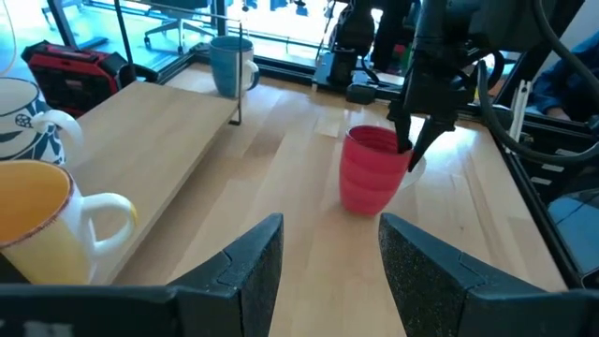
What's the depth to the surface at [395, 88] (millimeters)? 714 millimeters.
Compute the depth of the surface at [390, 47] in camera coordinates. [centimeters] 107.0 centimeters.
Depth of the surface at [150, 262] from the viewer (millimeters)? 336 millimeters.
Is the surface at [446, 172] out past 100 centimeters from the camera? No.
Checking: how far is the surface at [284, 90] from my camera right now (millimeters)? 697 millimeters.
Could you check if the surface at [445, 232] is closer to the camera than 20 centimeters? No.
